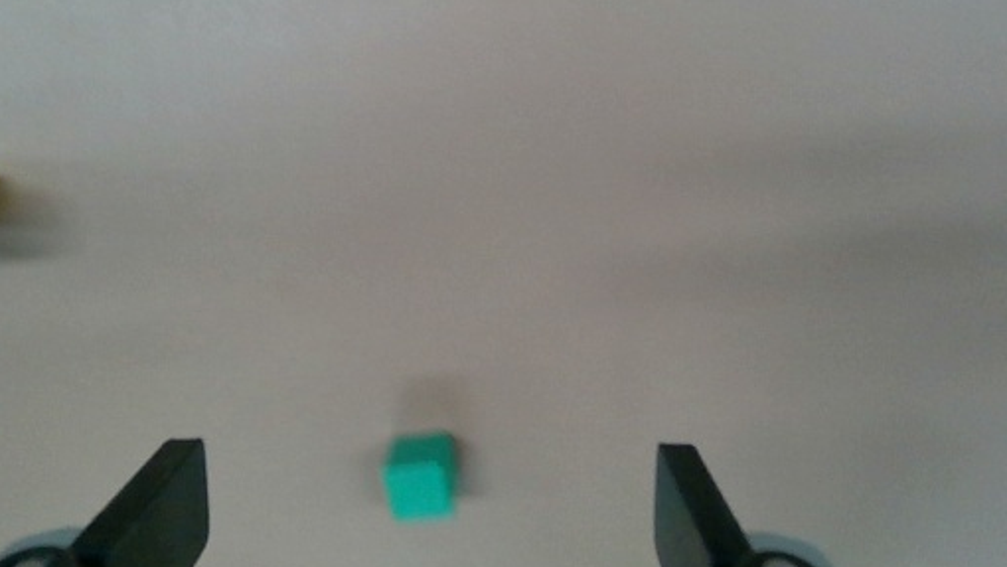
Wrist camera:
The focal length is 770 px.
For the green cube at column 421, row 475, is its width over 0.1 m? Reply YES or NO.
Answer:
NO
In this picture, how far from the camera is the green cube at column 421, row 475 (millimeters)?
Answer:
598
